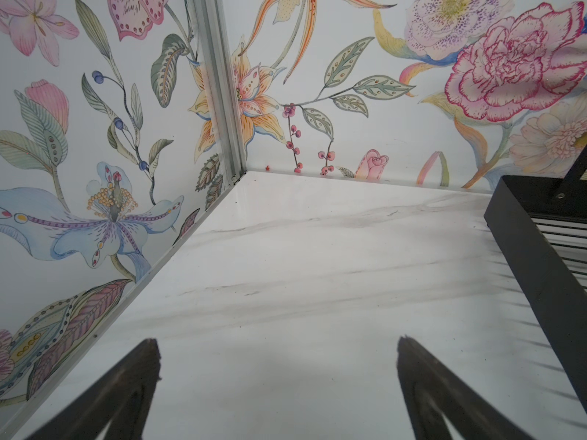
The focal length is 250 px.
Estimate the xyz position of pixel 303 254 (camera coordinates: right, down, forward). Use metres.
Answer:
(0.012, 0.039, 0.307)

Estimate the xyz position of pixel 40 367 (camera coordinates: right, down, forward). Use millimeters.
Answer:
(-259, 141, 239)

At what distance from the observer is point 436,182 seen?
1.502 feet

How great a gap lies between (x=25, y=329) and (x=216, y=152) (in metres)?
0.361

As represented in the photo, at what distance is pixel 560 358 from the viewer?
0.192 m

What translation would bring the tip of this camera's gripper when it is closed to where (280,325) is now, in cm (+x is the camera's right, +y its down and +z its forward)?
(-0.7, 4.4, 14.1)

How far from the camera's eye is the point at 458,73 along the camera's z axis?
372 mm

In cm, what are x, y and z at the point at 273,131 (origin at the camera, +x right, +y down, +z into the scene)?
(-4.2, -16.5, 48.7)

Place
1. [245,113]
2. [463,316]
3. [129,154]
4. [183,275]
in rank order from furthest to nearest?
[245,113]
[129,154]
[183,275]
[463,316]

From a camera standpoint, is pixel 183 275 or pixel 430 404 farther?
pixel 183 275

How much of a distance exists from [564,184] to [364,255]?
222mm

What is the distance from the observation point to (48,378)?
248 millimetres

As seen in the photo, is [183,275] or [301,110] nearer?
[183,275]

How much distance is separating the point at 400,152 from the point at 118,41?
43.7 centimetres

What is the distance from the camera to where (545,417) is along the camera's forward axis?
181 millimetres

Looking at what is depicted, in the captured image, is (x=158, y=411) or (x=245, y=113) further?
(x=245, y=113)

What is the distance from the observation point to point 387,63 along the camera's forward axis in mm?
385

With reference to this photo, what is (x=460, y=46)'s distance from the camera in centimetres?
35.6

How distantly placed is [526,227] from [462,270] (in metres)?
0.069

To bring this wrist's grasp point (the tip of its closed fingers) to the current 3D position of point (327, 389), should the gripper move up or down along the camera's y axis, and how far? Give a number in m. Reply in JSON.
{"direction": "down", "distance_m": 0.073}

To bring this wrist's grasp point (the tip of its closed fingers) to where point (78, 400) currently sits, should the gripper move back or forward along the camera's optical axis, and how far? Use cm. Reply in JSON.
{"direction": "back", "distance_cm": 3.3}

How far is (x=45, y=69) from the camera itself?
0.692 ft

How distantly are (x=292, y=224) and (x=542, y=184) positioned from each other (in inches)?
11.38

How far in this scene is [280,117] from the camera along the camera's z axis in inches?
18.46

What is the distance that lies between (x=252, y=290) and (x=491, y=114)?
1.391 feet

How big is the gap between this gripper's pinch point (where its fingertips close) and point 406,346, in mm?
48

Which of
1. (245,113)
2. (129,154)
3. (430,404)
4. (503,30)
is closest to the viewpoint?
(430,404)
